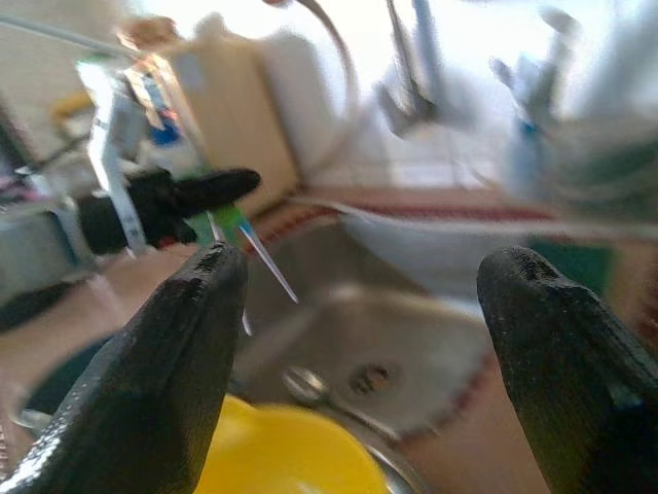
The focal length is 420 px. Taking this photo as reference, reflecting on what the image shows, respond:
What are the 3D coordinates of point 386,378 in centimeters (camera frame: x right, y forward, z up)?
(7.0, 52.0, -17.1)

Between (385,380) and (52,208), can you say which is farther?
(385,380)

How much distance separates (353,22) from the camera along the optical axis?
55.3 centimetres

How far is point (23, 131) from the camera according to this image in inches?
38.39

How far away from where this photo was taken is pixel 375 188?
2.184ft

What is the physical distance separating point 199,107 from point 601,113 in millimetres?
511

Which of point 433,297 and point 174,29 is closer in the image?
point 433,297

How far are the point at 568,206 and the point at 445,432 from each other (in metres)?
0.237

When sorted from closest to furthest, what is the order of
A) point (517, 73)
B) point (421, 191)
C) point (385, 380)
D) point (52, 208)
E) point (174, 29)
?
point (52, 208), point (517, 73), point (385, 380), point (421, 191), point (174, 29)

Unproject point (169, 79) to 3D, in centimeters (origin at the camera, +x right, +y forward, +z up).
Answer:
(-23.4, 59.8, 23.5)

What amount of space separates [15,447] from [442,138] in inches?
22.16

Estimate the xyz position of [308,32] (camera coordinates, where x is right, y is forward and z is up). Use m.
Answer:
(-0.032, 0.615, 0.311)

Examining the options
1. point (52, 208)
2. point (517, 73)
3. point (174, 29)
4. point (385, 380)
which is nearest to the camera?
point (52, 208)

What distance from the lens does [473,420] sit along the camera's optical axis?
24.6 cm

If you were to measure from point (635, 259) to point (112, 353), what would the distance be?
37.2cm

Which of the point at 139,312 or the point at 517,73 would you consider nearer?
the point at 139,312

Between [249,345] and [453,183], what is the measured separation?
0.372m

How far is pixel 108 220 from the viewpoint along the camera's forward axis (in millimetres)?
295

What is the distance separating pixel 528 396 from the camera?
0.078 m

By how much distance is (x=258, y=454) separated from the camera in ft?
0.638

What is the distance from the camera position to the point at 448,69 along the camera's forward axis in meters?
0.499

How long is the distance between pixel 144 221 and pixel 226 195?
0.233 ft

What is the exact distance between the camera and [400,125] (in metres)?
0.505
